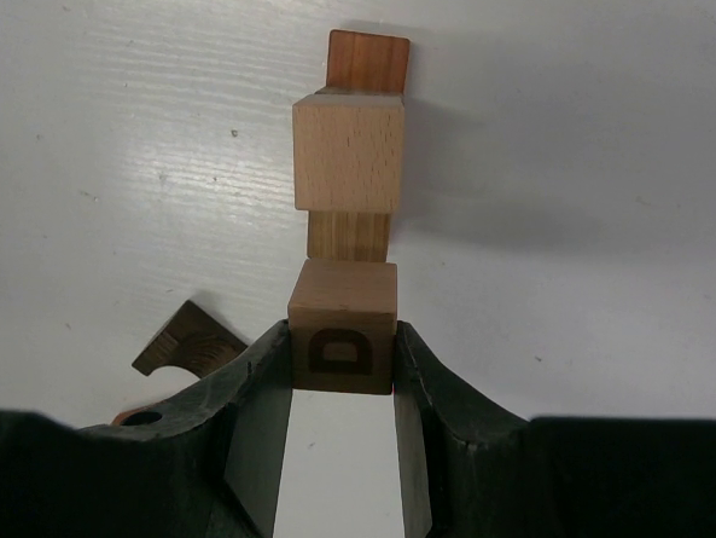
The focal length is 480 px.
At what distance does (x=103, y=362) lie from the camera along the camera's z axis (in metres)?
0.259

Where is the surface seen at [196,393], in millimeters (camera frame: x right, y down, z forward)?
(-31, 24, 90)

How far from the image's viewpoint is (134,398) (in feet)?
0.884

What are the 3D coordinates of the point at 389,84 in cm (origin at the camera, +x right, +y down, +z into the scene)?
(1.2, -7.0, 17.9)

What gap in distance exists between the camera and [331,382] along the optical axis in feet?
0.458

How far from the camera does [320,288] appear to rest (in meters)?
0.142

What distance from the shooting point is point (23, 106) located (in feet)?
0.669

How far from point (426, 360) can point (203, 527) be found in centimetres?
5.9

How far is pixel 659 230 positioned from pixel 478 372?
0.359ft

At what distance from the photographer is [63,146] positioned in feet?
0.690

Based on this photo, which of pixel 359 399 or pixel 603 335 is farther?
pixel 359 399

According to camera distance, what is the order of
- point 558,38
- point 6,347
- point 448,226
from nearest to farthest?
point 558,38, point 448,226, point 6,347

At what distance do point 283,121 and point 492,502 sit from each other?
0.182 m

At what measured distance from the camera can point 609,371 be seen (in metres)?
0.245

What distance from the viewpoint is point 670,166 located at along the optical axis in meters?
0.200

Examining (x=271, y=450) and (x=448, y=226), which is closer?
(x=271, y=450)

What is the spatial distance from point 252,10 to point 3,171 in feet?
0.453

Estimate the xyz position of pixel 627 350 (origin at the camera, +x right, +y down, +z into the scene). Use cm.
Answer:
(13.8, 4.1, 23.9)

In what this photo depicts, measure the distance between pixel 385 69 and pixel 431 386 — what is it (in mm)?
129

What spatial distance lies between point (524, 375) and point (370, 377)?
5.56 inches

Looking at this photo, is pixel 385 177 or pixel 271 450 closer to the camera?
pixel 271 450

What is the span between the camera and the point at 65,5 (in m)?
0.187

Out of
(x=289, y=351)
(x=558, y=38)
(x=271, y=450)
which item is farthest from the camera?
(x=558, y=38)
